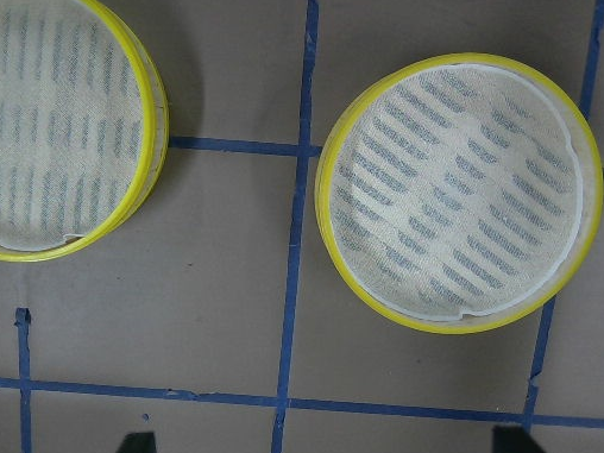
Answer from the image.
Give me the depth of the point at x=139, y=445. (Unit: centimetres) Number only.
13.4

What's the distance to the point at x=85, y=446 from the camera position? (Unit: centimetres) Number only.
52.8

How far into the scene is the point at x=81, y=257, counting from the camera? (Unit: centimetres) Number only.
49.3

How far apart are the point at x=85, y=446 and the point at x=139, y=445 in real space, point to point? (Unit: centimetres) Number only.
45.9

Depth to the point at x=20, y=52, please. (Unit: centimetres) Number only.
43.4

